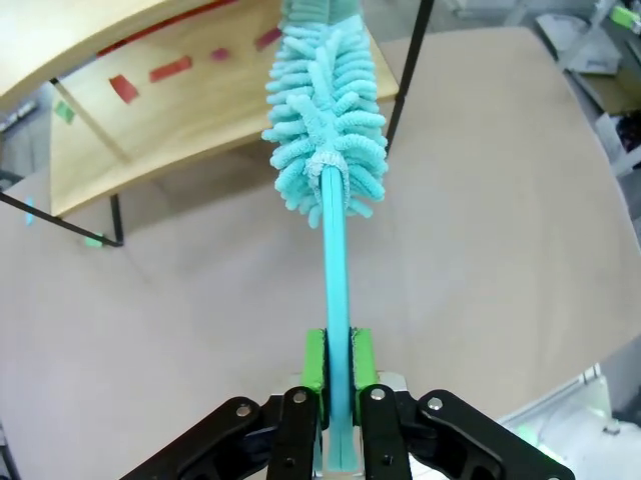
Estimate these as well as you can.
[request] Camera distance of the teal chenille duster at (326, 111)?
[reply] 15.5 centimeters
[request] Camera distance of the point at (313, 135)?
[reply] 15.2 centimeters
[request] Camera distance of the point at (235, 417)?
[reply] 9.3 centimeters
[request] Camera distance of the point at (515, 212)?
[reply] 47.9 centimeters
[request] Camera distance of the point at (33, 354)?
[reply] 44.4 centimeters
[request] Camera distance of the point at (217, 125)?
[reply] 33.2 centimeters
